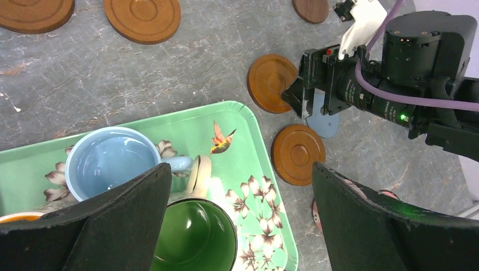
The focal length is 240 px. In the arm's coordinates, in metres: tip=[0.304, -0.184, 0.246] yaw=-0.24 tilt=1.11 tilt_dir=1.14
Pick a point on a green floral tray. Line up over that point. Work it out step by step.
Green floral tray: at (185, 131)
Going straight down, the gripper lands at: (198, 175)
Error right in the image ≈ -0.005 m
Error up in the image ≈ 0.070 m
Image right, in the arm's axes = (cos(yaw), sin(yaw)) = (cos(-0.24), sin(-0.24)) = (0.971, -0.238)
Image up, in the arm's axes = (-sin(yaw), cos(yaw)) = (0.238, 0.971)
Move = error right × image right + error up × image up = -0.005 × (0.971, -0.238) + 0.070 × (0.238, 0.971) = (0.012, 0.069) m
Target = tip + move = (0.304, -0.184) + (0.012, 0.069) = (0.316, -0.115) m
Length of the move = √(0.012² + 0.069²) = 0.070 m
Lined up already (within 0.02 m)? 0.070 ≥ 0.02, so no
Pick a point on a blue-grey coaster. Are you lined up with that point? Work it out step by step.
Blue-grey coaster: at (323, 123)
Going straight down, the gripper lands at: (198, 175)
Error right in the image ≈ 0.258 m
Error up in the image ≈ 0.103 m
Image right, in the arm's axes = (cos(yaw), sin(yaw)) = (cos(-0.24), sin(-0.24)) = (0.971, -0.238)
Image up, in the arm's axes = (-sin(yaw), cos(yaw)) = (0.238, 0.971)
Move = error right × image right + error up × image up = 0.258 × (0.971, -0.238) + 0.103 × (0.238, 0.971) = (0.275, 0.039) m
Target = tip + move = (0.304, -0.184) + (0.275, 0.039) = (0.579, -0.145) m
Length of the move = √(0.275² + 0.039²) = 0.278 m
Lined up (within 0.02 m)? 0.278 ≥ 0.02, so no
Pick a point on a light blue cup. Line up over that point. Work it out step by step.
Light blue cup: at (113, 154)
Going straight down, the gripper lands at: (198, 175)
Error right in the image ≈ -0.099 m
Error up in the image ≈ 0.029 m
Image right, in the arm's axes = (cos(yaw), sin(yaw)) = (cos(-0.24), sin(-0.24)) = (0.971, -0.238)
Image up, in the arm's axes = (-sin(yaw), cos(yaw)) = (0.238, 0.971)
Move = error right × image right + error up × image up = -0.099 × (0.971, -0.238) + 0.029 × (0.238, 0.971) = (-0.089, 0.052) m
Target = tip + move = (0.304, -0.184) + (-0.089, 0.052) = (0.215, -0.132) m
Length of the move = √((-0.089)² + 0.052²) = 0.103 m
Lined up already (within 0.02 m)? 0.103 ≥ 0.02, so no
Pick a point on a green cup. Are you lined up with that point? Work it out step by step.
Green cup: at (196, 245)
Going straight down, the gripper lands at: (198, 175)
Error right in the image ≈ 0.009 m
Error up in the image ≈ -0.085 m
Image right, in the arm's axes = (cos(yaw), sin(yaw)) = (cos(-0.24), sin(-0.24)) = (0.971, -0.238)
Image up, in the arm's axes = (-sin(yaw), cos(yaw)) = (0.238, 0.971)
Move = error right × image right + error up × image up = 0.009 × (0.971, -0.238) + (-0.085) × (0.238, 0.971) = (-0.011, -0.085) m
Target = tip + move = (0.304, -0.184) + (-0.011, -0.085) = (0.293, -0.269) m
Length of the move = √((-0.011)² + (-0.085)²) = 0.086 m
Lined up (within 0.02 m)? 0.086 ≥ 0.02, so no
